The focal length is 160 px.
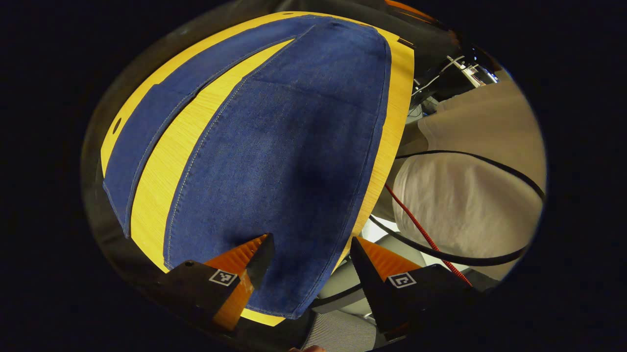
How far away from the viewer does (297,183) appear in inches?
5.44

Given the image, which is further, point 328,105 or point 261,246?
point 328,105

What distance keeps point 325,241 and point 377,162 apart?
103 mm

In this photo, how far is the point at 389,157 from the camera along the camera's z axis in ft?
0.511

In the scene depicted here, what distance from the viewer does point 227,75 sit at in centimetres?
16.1

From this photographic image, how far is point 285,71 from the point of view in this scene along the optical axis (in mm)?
164

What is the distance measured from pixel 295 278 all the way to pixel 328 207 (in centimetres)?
8.8

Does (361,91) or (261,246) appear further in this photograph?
(361,91)

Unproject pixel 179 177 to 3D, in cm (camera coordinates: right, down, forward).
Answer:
(-15.8, -0.3, 13.5)

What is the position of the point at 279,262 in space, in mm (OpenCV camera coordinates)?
(-31, 89, 125)

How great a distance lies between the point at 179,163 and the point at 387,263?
9.40 inches

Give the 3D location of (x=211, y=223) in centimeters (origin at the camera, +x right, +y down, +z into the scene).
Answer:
(-9.9, 4.9, 12.4)

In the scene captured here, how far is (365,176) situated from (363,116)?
7.9 centimetres

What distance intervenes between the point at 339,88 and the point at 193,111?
198 millimetres

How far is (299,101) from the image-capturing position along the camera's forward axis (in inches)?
6.06

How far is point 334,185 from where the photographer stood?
0.462ft

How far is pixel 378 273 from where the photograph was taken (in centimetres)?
7.7

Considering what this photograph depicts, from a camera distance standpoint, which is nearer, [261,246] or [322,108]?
[261,246]

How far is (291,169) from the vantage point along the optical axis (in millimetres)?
140

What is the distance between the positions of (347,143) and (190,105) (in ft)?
0.739

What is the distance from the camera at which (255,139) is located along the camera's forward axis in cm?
14.2
